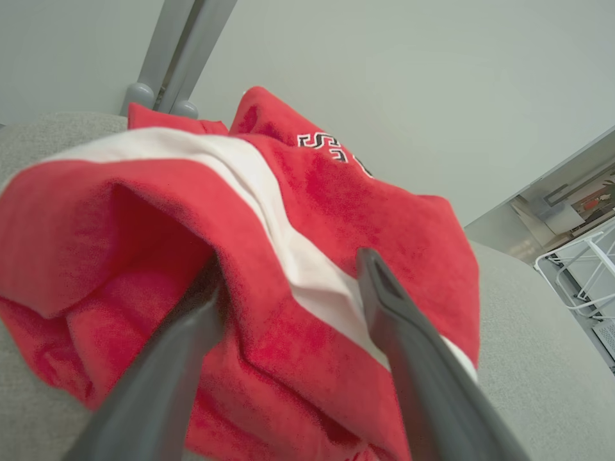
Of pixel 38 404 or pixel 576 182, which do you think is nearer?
pixel 38 404

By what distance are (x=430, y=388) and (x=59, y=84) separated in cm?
60.5

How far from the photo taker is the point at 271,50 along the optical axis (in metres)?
0.50

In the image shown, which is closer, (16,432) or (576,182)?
(16,432)

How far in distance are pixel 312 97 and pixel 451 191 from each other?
0.48m

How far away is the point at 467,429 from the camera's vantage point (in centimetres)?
5.6

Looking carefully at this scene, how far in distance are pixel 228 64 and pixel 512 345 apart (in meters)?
0.55

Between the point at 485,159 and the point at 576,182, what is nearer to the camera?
the point at 485,159

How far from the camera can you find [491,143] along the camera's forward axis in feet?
2.48

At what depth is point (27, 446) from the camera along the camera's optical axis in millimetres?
102

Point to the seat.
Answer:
(526, 333)

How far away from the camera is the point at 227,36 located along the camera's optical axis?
47.1 centimetres

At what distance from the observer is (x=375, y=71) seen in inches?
22.40

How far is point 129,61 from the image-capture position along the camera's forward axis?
455 millimetres

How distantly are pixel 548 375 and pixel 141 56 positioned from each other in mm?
689

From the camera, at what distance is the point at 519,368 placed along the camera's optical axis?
333 mm

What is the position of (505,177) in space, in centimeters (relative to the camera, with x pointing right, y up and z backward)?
(51.3, 13.6, -85.7)

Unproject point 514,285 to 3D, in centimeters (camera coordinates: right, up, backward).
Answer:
(34.9, -9.3, -54.3)
